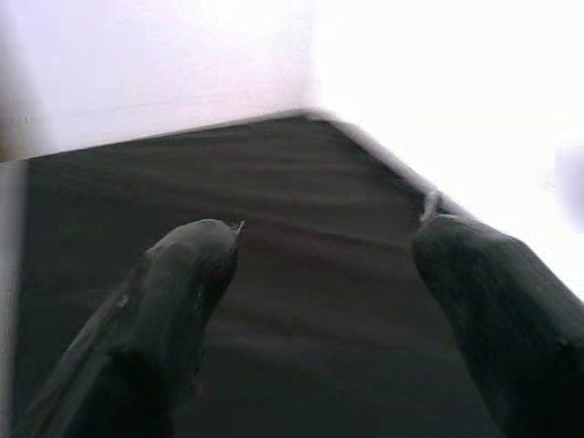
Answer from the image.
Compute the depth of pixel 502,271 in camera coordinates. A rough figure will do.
I'd say 7 cm.
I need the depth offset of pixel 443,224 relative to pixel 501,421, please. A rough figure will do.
It's 2 cm farther away.
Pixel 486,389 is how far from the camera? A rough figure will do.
That's 7 cm.
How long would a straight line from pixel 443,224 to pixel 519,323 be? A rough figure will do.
About 3 cm apart.
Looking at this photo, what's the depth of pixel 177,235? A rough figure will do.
Estimated at 8 cm.
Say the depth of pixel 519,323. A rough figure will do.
About 6 cm.
